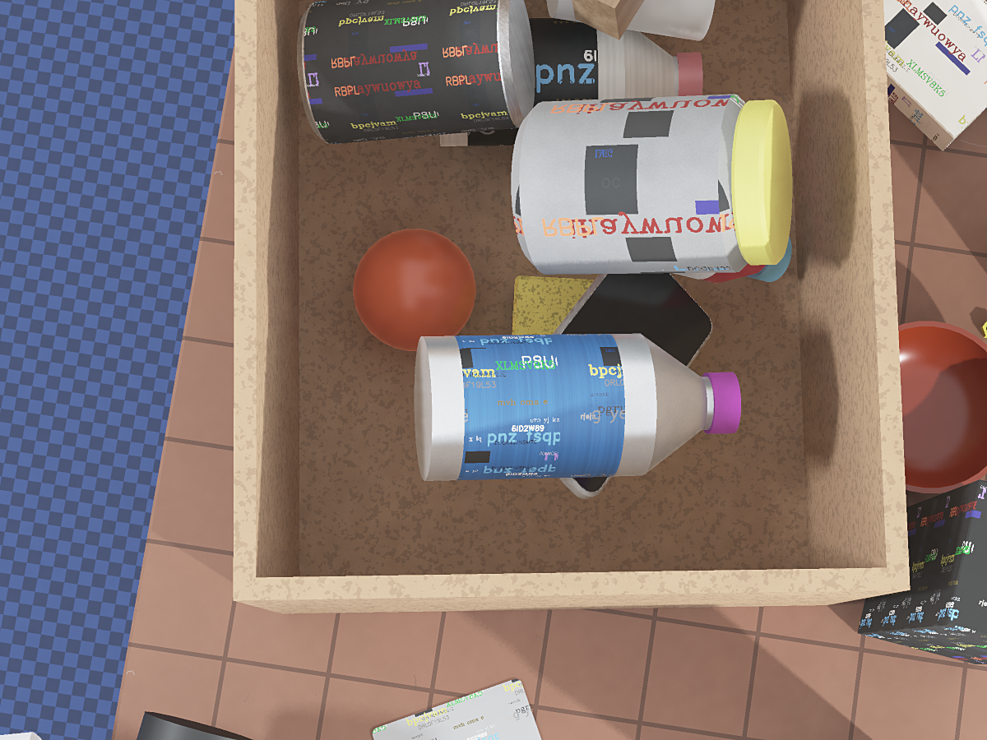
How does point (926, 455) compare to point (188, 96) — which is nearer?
point (926, 455)

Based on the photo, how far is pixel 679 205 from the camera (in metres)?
0.938

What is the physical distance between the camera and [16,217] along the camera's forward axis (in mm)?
2064

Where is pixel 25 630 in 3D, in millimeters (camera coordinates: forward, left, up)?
(2004, 461, -256)

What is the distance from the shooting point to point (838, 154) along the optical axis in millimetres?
1008

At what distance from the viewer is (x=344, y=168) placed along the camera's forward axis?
1.151m

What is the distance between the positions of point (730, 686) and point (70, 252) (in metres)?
1.136

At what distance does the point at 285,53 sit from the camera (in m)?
1.082

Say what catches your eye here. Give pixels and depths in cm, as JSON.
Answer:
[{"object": "bottle", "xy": [559, 405], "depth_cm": 94.4}, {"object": "ball", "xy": [414, 288], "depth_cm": 107.4}]

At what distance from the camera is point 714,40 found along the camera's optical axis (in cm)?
116.3

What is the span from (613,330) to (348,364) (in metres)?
0.162

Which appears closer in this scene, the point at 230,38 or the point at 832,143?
the point at 832,143

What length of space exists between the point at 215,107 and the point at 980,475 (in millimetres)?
1169

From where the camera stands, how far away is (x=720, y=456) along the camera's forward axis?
3.702 ft

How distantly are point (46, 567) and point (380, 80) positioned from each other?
1.118m

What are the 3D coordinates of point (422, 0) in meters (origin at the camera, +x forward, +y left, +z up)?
(1.027, 0.036, 0.187)

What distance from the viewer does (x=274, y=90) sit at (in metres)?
1.017

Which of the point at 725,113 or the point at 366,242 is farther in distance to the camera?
the point at 366,242
